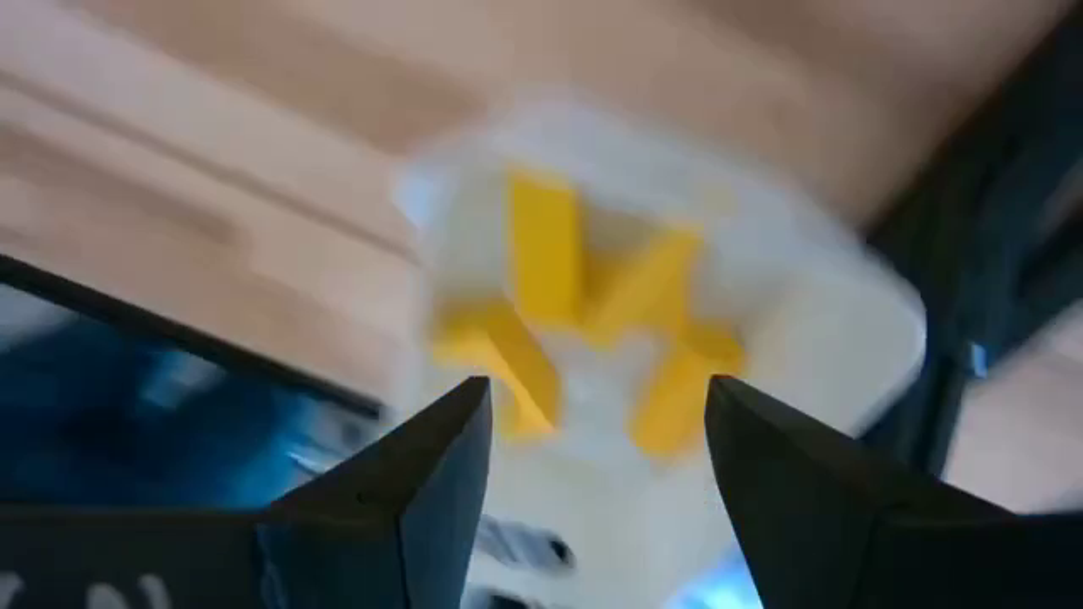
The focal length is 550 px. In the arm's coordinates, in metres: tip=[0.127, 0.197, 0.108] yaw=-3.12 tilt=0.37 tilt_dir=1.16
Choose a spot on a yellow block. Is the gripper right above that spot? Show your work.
Yellow block: pixel (544, 210)
Spot straight below the gripper: (627, 155)
Gap right in the image ≈ -0.029 m
Gap up in the image ≈ -0.021 m
Image right, in the arm's axes = (cos(yaw), sin(yaw)) = (cos(-3.12), sin(-3.12)) = (-1.000, -0.022)
Image up, in the arm's axes = (-sin(yaw), cos(yaw)) = (0.022, -1.000)
Move = gap right × image right + gap up × image up = -0.029 × (-1.000, -0.022) + (-0.021) × (0.022, -1.000) = (0.029, 0.022) m
New position = tip + move = (0.127, 0.197) + (0.029, 0.022) = (0.156, 0.219) m
Distance to move = √(0.029² + 0.022²) = 0.036 m
Lined up (within 0.02 m)? 0.036 ≥ 0.02, so no
